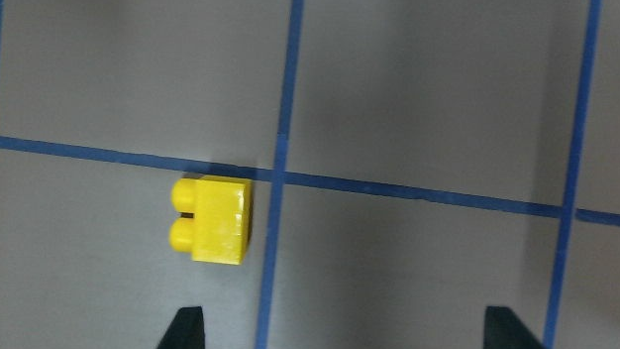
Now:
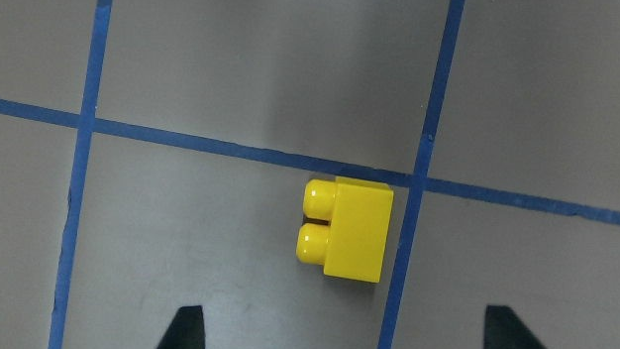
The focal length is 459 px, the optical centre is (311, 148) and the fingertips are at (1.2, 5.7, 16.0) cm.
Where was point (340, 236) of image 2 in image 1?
[204, 227]
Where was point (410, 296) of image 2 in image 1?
[280, 278]
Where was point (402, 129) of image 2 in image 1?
[260, 131]
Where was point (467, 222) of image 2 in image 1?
[324, 209]
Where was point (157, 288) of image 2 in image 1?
[59, 282]
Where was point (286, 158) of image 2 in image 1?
[160, 161]
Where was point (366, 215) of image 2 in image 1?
[224, 208]
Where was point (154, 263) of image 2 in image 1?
[54, 260]
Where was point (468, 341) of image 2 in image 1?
[334, 316]
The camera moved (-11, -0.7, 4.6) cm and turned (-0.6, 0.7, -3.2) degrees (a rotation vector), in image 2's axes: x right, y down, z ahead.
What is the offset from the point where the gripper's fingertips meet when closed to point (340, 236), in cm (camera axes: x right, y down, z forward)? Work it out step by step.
Match in image 1: (204, 227)
Lens distortion: small
With the camera's turn undone = (204, 227) rotated by (0.6, -0.7, 3.2) degrees = (194, 216)
Shift in x = 194 − 340 = -146 px
Pixels from centre = 194 − 311 = -117 px
Depth = (focal length × move right − pixels from centre × move ahead) ÷ shift = (459 × (-11) − (-117) × 4.6) ÷ (-146) = (-5049 − (-538.2)) ÷ (-146) = -4510.8 ÷ (-146) = 30.9 cm
Right of the camera = (x − centre x) × depth ÷ focal length = (340 − 311) × 30.9 ÷ 459 = 2.0 cm
Down from the camera = (y − centre y) × depth ÷ focal length = (236 − 148) × 30.9 ÷ 459 = 5.9 cm
Offset = (right, down, depth) − fingertips = (2.0, 5.9, 30.9) − (1.2, 5.7, 16.0) = (0.8, 0.2, 14.9) cm
Between the fingers? no
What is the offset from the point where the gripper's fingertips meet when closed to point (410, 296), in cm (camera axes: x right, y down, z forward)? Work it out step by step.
Match in image 1: (280, 278)
Lens distortion: small
With the camera's turn undone = (280, 278) rotated by (0.6, -0.7, 3.2) degrees = (267, 271)
Shift in x = 267 − 410 = -143 px
Pixels from centre = 267 − 311 = -44 px
Depth = (focal length × move right − pixels from centre × move ahead) ÷ shift = (459 × (-11) − (-44) × 4.6) ÷ (-143) = (-5049 − (-202.4)) ÷ (-143) = -4846.6 ÷ (-143) = 33.9 cm
Right of the camera = (x − centre x) × depth ÷ focal length = (410 − 311) × 33.9 ÷ 459 = 7.3 cm
Down from the camera = (y − centre y) × depth ÷ focal length = (296 − 148) × 33.9 ÷ 459 = 10.9 cm
Offset = (right, down, depth) − fingertips = (7.3, 10.9, 33.9) − (1.2, 5.7, 16.0) = (6.1, 5.2, 17.9) cm
Between the fingers? no
